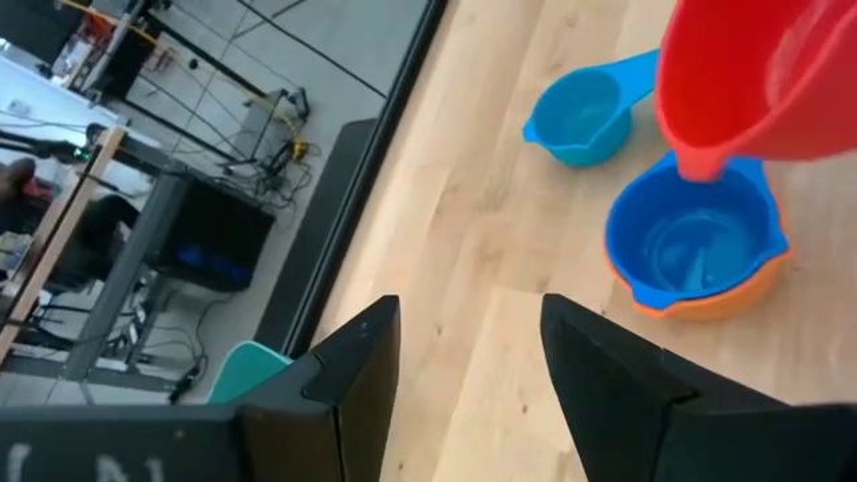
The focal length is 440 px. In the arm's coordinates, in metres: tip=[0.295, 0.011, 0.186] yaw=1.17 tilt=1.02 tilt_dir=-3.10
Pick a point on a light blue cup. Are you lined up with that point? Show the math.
Light blue cup: at (579, 125)
Spot straight below the gripper: (649, 419)
Offset right in the image ≈ 0.002 m
Offset up in the image ≈ 0.228 m
Image right, in the arm's axes = (cos(yaw), sin(yaw)) = (cos(1.17), sin(1.17)) = (0.390, 0.921)
Image up, in the arm's axes = (-sin(yaw), cos(yaw)) = (-0.921, 0.390)
Move = offset right * image right + offset up * image up = 0.002 * (0.390, 0.921) + 0.228 * (-0.921, 0.390) = (-0.209, 0.091) m
Goal = tip + move = (0.295, 0.011) + (-0.209, 0.091) = (0.086, 0.102) m
Length of the move = sqrt((-0.209)^2 + 0.091^2) = 0.228 m
Lined up (within 0.02 m)? 0.228 >= 0.02, so no
